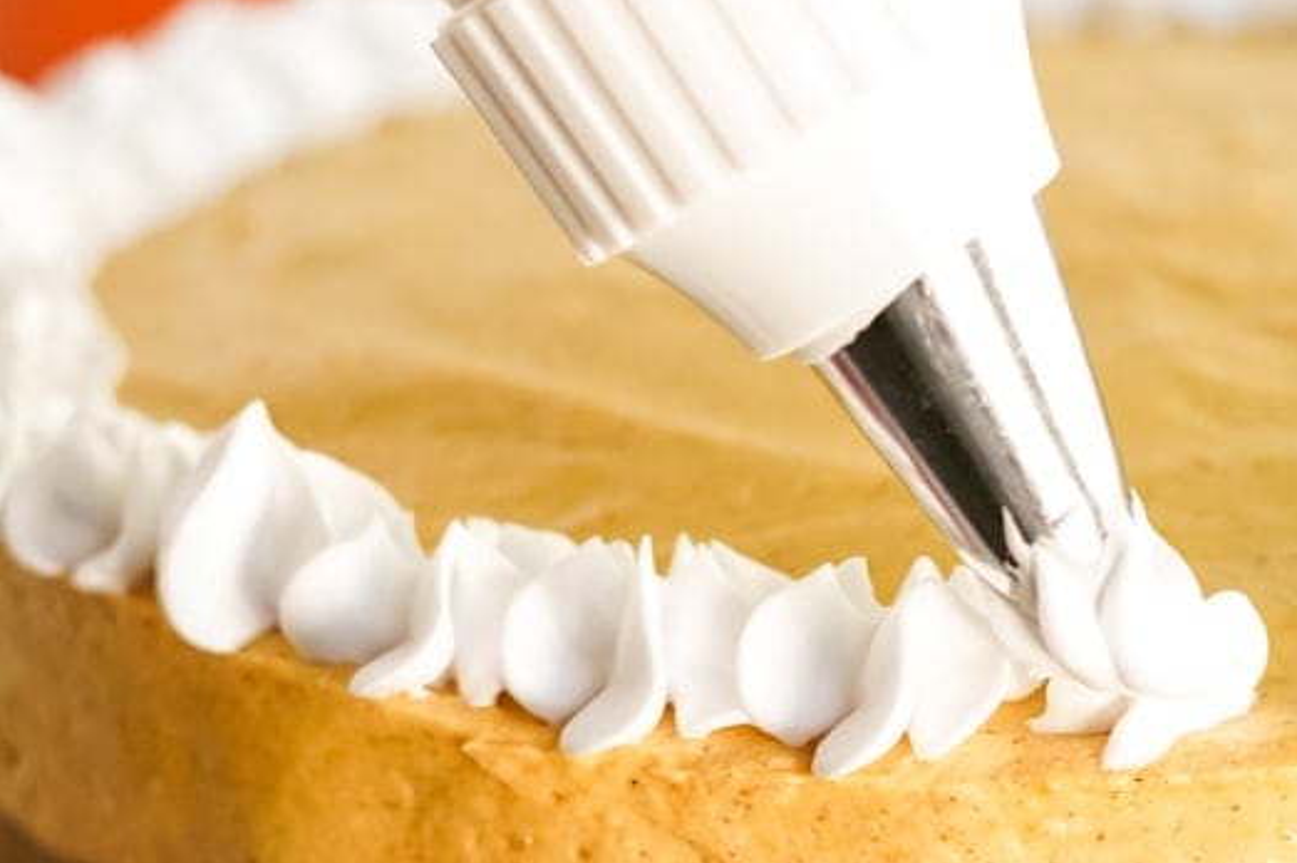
The z-distance from the camera to the metal piping tip at (988, 398) is 39.0 centimeters.
To fit around the metal piping tip at (988, 398), the fingers should spread 1.8 centimeters.
